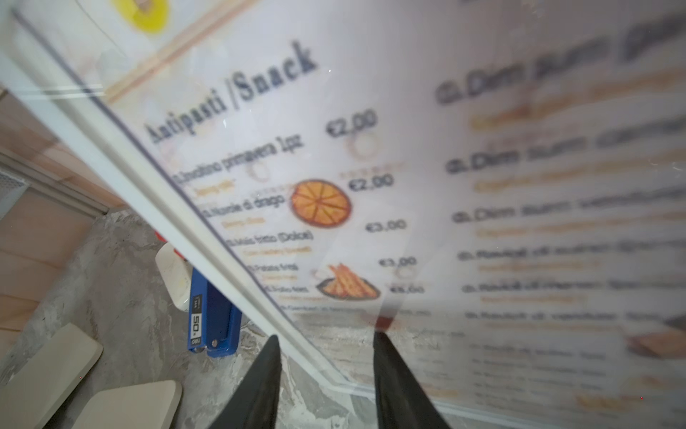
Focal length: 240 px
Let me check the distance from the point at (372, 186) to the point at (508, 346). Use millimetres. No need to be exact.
Roughly 71 mm.

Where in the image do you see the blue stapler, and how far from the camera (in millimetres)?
(212, 315), 222 mm

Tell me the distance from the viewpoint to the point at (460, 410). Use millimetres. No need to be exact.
I'd estimate 129 mm.

